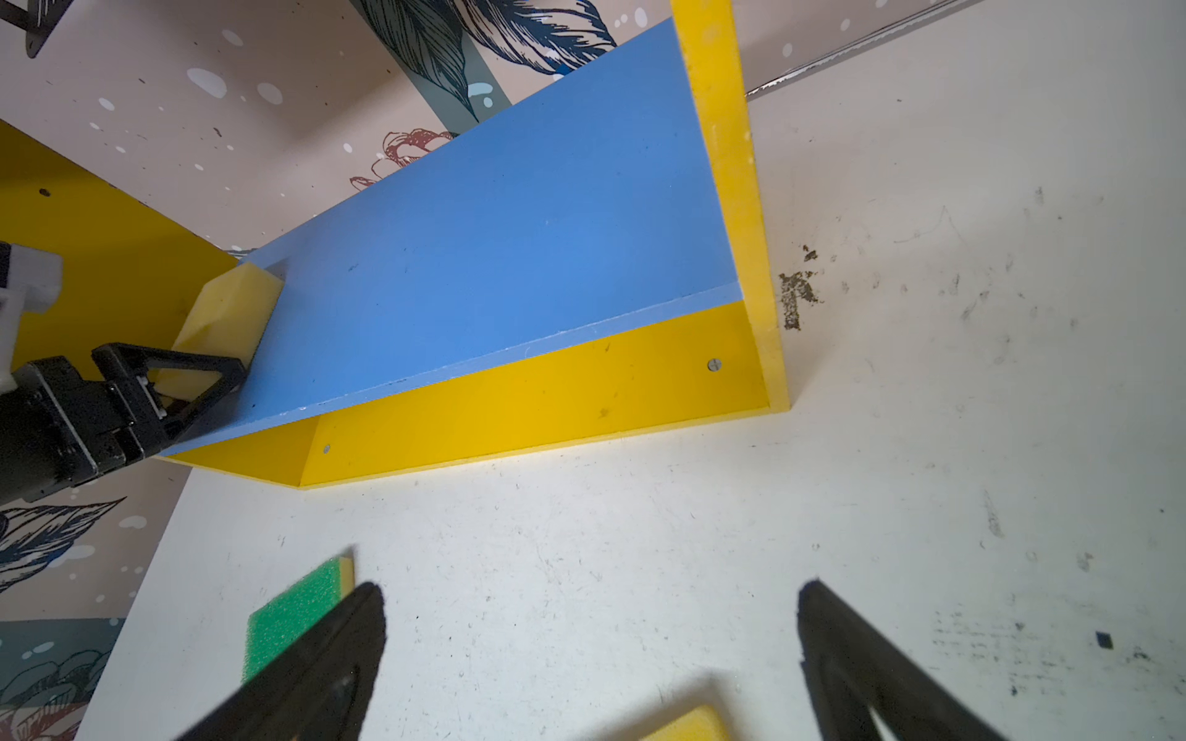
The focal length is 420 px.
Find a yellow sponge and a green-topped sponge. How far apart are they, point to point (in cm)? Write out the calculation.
Yellow sponge: pixel (224, 328), depth ≈ 31.9 cm
Green-topped sponge: pixel (278, 623), depth ≈ 37.4 cm
Gap in the image plane ≈ 24.5 cm
Depth gap = 37.4 - 31.9 = 5.5 cm
Straight-line distance = √(gap in the image plane² + depth gap²) = √(24.5² + 5.5²) = 25.1 cm
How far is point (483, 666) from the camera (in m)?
0.296
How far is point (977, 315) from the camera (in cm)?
24.9
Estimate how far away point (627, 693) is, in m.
0.251
